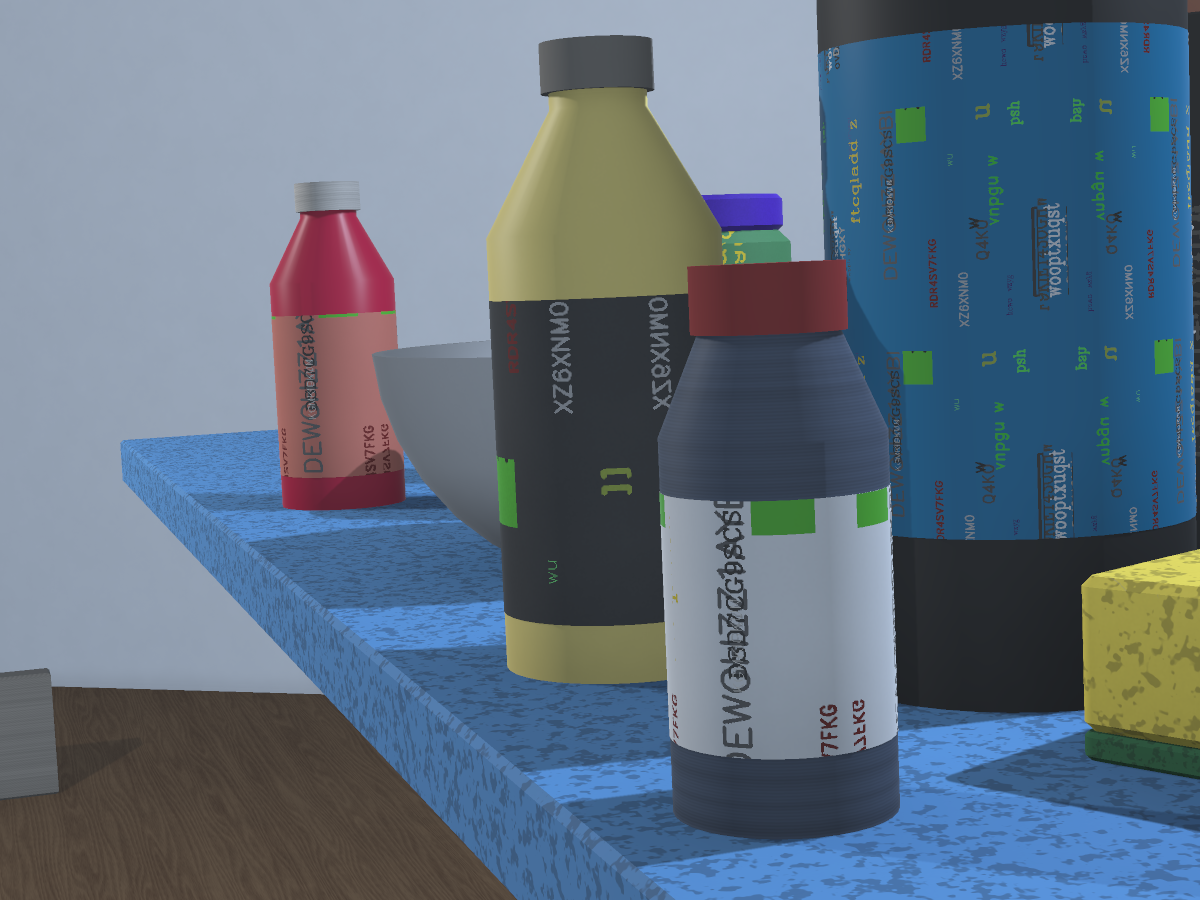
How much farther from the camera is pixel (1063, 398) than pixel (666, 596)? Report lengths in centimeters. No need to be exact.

7 centimeters

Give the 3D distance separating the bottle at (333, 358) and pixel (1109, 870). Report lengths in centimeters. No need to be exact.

61 centimeters

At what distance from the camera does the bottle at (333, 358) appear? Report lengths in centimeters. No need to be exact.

90 centimeters

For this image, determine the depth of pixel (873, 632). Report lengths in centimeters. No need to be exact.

37 centimeters

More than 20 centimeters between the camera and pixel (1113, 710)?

Yep

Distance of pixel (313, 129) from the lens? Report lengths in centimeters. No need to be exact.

389 centimeters

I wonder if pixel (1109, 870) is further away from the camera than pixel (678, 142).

Nope

